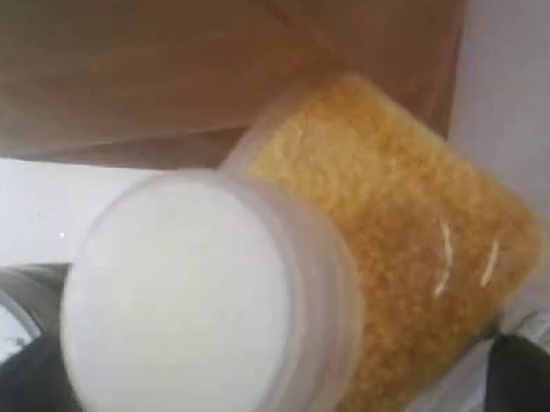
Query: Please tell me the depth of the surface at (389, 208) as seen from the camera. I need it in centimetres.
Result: ~10.5 cm.
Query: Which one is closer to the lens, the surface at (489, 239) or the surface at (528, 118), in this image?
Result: The surface at (489, 239).
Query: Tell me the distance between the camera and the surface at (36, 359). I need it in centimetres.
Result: ~10.0 cm.
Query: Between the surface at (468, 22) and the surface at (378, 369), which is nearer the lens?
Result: The surface at (378, 369).
